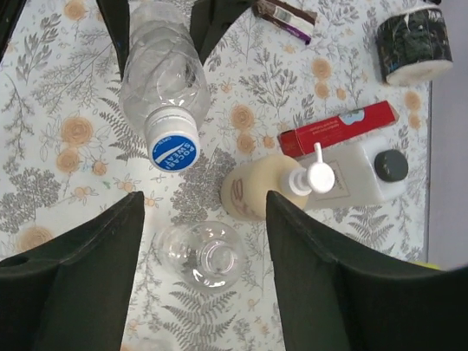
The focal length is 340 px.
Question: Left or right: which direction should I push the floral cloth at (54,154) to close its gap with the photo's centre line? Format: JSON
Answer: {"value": "right"}

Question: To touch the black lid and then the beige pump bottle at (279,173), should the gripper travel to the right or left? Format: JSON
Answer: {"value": "left"}

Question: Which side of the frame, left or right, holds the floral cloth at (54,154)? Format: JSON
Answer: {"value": "left"}

